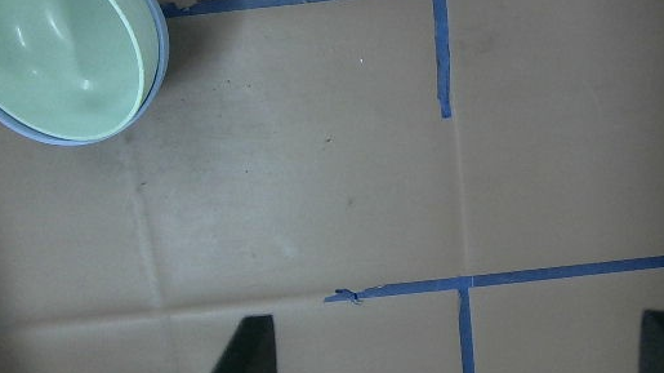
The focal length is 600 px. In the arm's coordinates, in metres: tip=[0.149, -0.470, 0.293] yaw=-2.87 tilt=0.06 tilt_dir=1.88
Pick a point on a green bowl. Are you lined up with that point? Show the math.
Green bowl: pixel (76, 36)
Going straight down, the gripper lands at: (426, 126)
Offset right in the picture ≈ -0.247 m
Offset up in the picture ≈ 0.072 m
Picture right, in the arm's axes = (cos(yaw), sin(yaw)) = (cos(-2.87), sin(-2.87)) = (-0.963, -0.268)
Picture up, in the arm's axes = (-sin(yaw), cos(yaw)) = (0.268, -0.963)
Move = offset right · picture right + offset up · picture up = -0.247 · (-0.963, -0.268) + 0.072 · (0.268, -0.963) = (0.257, -0.003) m
New position = tip + move = (0.149, -0.470) + (0.257, -0.003) = (0.406, -0.473) m
Distance to move = √(0.257² + (-0.003)²) = 0.257 m
Lined up (within 0.02 m)? 0.257 ≥ 0.02, so no
